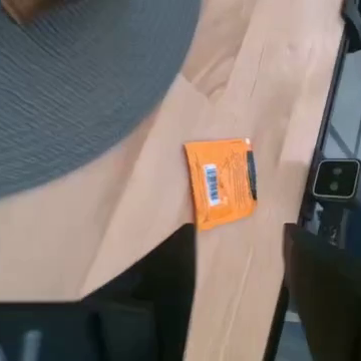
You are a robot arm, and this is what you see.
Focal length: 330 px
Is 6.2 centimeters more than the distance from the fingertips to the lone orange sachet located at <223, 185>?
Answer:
No.
